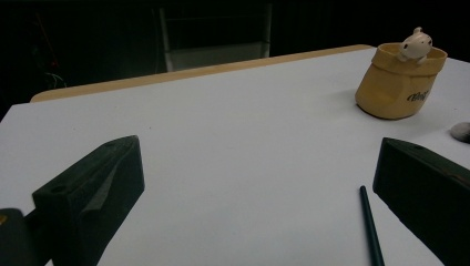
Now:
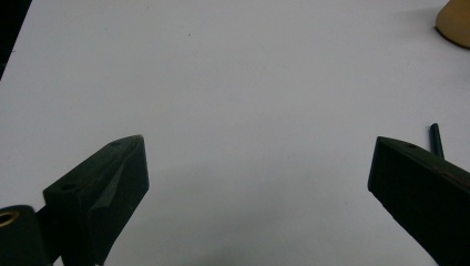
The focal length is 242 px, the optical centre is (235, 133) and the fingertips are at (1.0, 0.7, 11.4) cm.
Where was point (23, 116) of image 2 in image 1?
out of view
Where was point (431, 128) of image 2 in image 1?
[360, 190]
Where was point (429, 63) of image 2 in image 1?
[355, 134]
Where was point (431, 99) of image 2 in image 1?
[359, 164]
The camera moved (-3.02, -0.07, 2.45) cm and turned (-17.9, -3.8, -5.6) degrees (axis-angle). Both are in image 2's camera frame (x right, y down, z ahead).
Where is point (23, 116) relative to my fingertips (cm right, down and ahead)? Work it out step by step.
Same point in image 1: out of view, so can't triangulate
Estimated depth ~ 17.6 cm
Right of the camera ~ -15.6 cm
Down from the camera ~ -1.2 cm
From the fingertips = (right, down, depth) - fingertips = (-15.6, -1.2, 17.6) - (1.0, 0.7, 11.4) = (-16.6, -1.9, 6.2) cm
Between the fingers? no
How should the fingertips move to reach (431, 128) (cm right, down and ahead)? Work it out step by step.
Same point in image 1: (360, 190)
Lens distortion: small
Corrected for the turn = (360, 190) rotated by (17.9, 3.8, 5.6) degrees = (374, 127)
Parallax in x = 374 - 431 = -57 px
Pixels from centre = 374 - 235 = 139 px
Depth = (focal length * move right - pixels from centre * move ahead) / parallax = (242 * (-3.02) - 139 * 2.45) / (-57) = (-730.84 - 340.55) / (-57) = -1071.39 / (-57) = 18.8 cm
Right of the camera ~ 15.5 cm
Down from the camera ~ -0.4 cm
From the fingertips = (right, down, depth) - fingertips = (15.5, -0.4, 18.8) - (1.0, 0.7, 11.4) = (14.5, -1.1, 7.4) cm
Between the fingers? no
